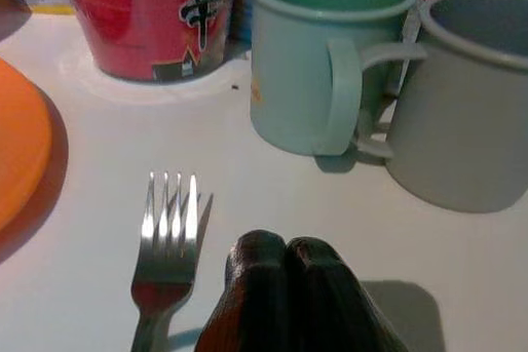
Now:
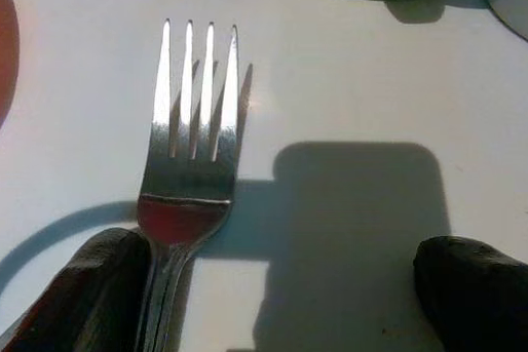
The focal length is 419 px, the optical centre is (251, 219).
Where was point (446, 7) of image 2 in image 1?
[356, 163]
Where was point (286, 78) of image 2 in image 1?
[233, 206]
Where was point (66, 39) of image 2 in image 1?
[97, 172]
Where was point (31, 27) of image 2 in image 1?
[77, 163]
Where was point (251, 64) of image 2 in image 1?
[212, 193]
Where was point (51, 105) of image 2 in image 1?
[80, 213]
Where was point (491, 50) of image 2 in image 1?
[378, 196]
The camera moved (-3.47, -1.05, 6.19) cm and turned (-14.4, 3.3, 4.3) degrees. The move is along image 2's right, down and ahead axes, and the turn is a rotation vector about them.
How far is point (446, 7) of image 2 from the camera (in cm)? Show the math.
Match in image 1: (356, 163)
Lens distortion: small
With the camera's turn undone = (356, 163) rotated by (14.4, -3.3, -4.3) degrees = (328, 44)
Parallax in x = 328 - 446 = -118 px
Pixels from centre = 328 - 251 = 77 px
Depth = (focal length * move right - pixels from centre * move ahead) / parallax = (419 * (-3.47) - 77 * 6.19) / (-118) = (-1453.93 - 476.63) / (-118) = -1930.56 / (-118) = 16.4 cm
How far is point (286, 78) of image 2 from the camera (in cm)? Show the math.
Match in image 1: (233, 206)
Lens distortion: small
With the camera's turn undone = (233, 206) rotated by (14.4, -3.3, -4.3) degrees = (202, 100)
Parallax in x = 202 - 286 = -84 px
Pixels from centre = 202 - 251 = -49 px
Depth = (focal length * move right - pixels from centre * move ahead) / parallax = (419 * (-3.47) - (-49) * 6.19) / (-84) = (-1453.93 - (-303.31)) / (-84) = -1150.62 / (-84) = 13.7 cm
